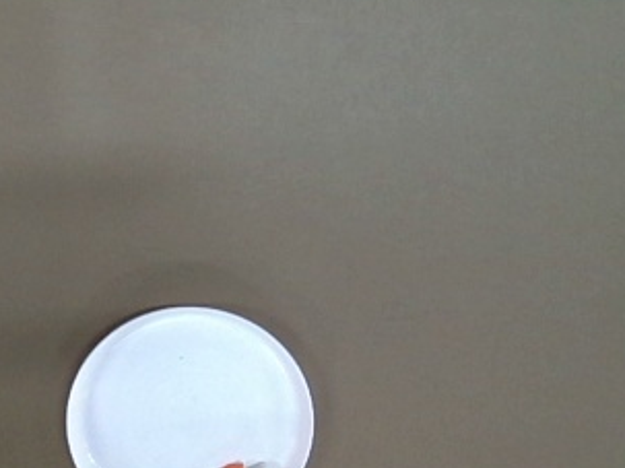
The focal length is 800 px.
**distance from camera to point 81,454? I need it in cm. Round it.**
57 centimetres

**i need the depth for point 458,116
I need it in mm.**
588 millimetres

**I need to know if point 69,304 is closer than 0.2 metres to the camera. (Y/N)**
N

